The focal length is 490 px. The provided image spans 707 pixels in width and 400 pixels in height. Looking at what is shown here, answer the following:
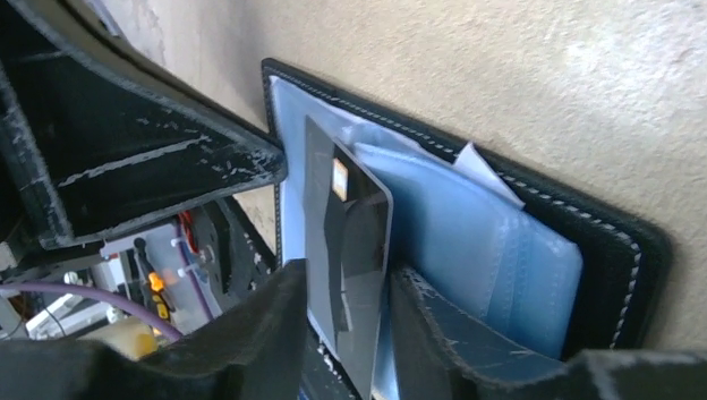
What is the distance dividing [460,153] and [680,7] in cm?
5.2

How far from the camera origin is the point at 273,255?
10.84 inches

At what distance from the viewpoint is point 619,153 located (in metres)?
0.083

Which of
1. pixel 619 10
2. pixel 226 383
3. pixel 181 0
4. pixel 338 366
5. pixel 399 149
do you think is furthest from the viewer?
pixel 181 0

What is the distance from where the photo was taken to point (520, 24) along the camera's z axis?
3.61 inches

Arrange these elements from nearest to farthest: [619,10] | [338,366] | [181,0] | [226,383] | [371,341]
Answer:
[226,383] → [619,10] → [371,341] → [338,366] → [181,0]

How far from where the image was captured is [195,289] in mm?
457

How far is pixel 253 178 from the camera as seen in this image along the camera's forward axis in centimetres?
19.1

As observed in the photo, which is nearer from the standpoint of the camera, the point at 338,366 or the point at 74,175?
the point at 74,175

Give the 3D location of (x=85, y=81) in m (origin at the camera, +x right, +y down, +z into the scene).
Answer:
(-0.086, -0.038, 0.156)

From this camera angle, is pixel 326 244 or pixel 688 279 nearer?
pixel 688 279

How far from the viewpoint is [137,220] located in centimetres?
17.6

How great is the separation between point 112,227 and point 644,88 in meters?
0.164

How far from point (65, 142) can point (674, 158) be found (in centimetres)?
17.0

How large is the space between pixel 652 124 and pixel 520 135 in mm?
27

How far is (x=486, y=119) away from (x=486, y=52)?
0.047 feet

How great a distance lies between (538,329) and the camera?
9.8 centimetres

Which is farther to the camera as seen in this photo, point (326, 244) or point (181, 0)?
point (181, 0)

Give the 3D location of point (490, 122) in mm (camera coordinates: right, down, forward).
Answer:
(29, -17, 106)

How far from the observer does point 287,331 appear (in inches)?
3.74

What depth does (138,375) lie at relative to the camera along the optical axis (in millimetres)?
37

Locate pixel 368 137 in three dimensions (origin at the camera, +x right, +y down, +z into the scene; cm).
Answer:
(0.4, -1.8, 13.8)

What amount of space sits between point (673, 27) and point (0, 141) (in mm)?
171
